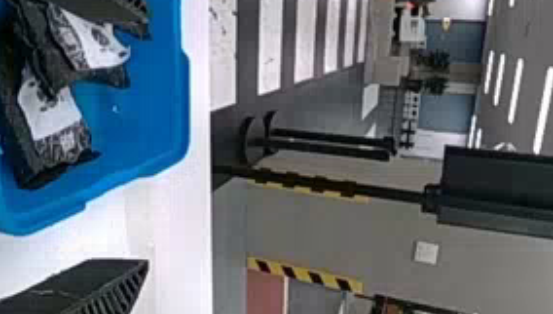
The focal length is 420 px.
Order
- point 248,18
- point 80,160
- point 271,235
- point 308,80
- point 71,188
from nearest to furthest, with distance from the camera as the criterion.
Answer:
point 71,188, point 80,160, point 248,18, point 271,235, point 308,80

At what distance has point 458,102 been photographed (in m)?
11.669

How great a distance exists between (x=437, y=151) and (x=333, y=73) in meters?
8.531

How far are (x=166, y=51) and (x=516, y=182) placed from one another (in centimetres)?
153.8

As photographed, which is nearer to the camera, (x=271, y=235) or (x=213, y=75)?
(x=213, y=75)

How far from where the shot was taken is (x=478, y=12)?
10.668 metres

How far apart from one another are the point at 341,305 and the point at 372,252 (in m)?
4.676

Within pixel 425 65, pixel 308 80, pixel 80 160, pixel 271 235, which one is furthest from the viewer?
pixel 425 65

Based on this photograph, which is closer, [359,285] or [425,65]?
[359,285]

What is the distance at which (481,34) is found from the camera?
10983 millimetres

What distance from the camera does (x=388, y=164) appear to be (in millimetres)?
2903

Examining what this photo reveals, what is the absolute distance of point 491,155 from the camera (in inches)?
64.36

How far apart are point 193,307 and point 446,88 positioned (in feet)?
40.229

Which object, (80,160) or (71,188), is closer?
(71,188)

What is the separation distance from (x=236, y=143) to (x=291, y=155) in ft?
1.917

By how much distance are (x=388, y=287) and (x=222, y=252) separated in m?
1.045

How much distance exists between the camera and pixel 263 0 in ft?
8.656

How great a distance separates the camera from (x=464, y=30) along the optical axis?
11.093 metres

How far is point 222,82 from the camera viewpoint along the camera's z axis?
2.309 metres

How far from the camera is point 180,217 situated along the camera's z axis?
0.644 m

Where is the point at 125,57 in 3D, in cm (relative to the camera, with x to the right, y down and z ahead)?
(-14.5, -9.6, 41.0)

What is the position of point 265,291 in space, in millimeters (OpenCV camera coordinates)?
(-80, 1070, 3413)

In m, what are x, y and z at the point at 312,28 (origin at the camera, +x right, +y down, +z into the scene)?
(0.315, -1.120, 3.608)
